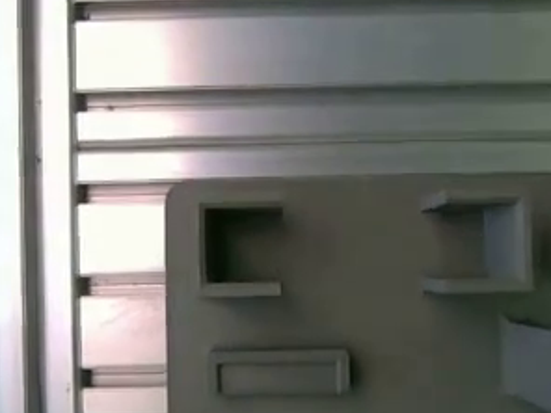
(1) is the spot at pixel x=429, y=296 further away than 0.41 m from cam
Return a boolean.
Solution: false
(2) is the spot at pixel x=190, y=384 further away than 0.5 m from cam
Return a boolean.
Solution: false
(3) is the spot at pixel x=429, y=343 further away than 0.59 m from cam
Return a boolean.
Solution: false
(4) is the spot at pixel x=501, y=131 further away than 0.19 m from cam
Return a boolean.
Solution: true
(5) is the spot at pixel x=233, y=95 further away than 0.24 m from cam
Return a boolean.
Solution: true
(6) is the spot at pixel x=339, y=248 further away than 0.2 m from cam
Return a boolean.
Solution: true
